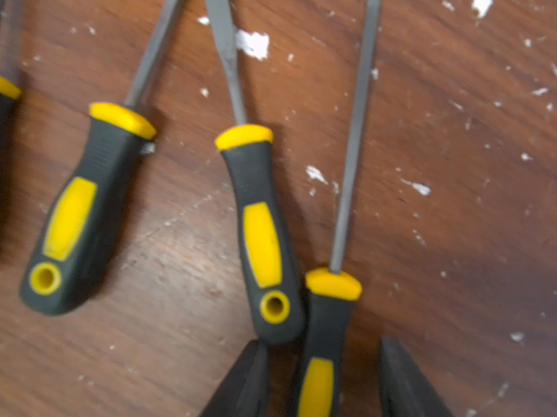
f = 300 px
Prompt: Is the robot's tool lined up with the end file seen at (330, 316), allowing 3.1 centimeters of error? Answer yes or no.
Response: Yes

